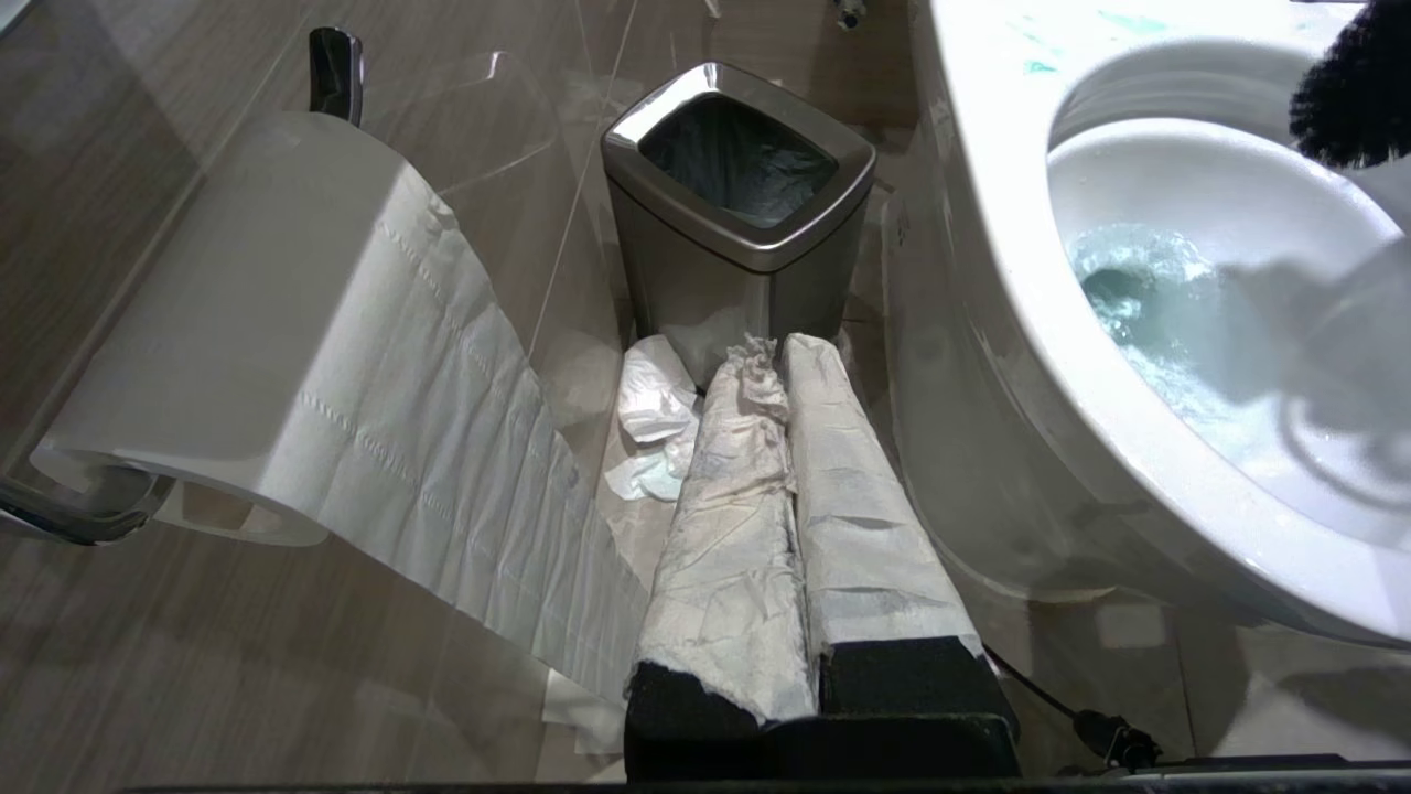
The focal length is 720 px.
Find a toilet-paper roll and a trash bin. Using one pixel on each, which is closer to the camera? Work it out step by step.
Toilet-paper roll: at (311, 382), depth ≈ 17.8 cm
Trash bin: at (736, 169), depth ≈ 76.0 cm
Depths: 17.8 < 76.0
Closer to the camera: toilet-paper roll
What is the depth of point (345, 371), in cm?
18.8
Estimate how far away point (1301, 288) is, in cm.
55.7
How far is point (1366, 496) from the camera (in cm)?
43.9
